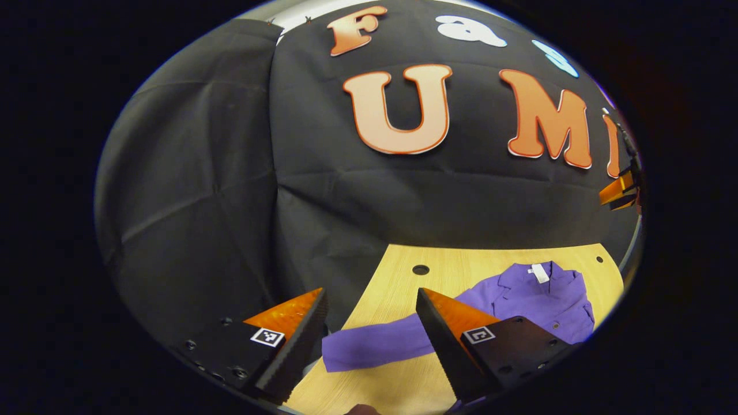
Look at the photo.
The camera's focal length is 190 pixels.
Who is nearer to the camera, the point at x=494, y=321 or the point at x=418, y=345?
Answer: The point at x=494, y=321, it seems.
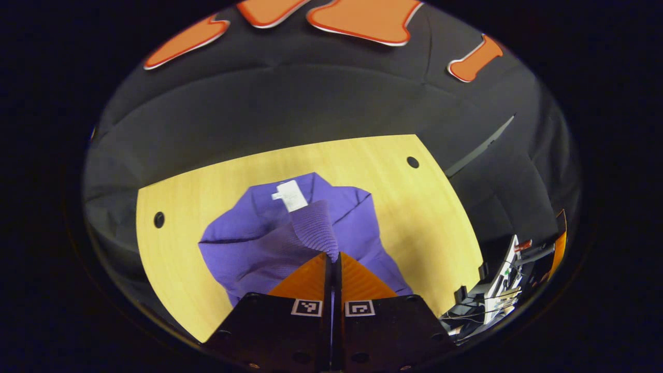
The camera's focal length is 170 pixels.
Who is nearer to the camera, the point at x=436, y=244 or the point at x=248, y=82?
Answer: The point at x=248, y=82, it seems.
